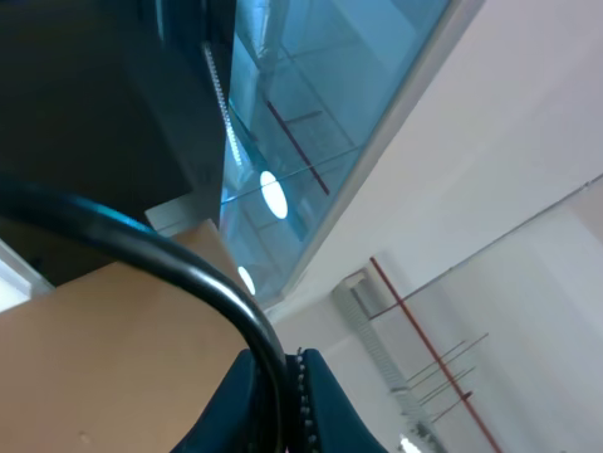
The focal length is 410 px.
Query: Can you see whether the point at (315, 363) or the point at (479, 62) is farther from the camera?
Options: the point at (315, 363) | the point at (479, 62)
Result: the point at (479, 62)
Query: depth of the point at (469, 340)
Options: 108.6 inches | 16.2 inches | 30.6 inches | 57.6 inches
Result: 108.6 inches
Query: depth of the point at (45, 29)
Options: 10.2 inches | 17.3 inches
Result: 17.3 inches
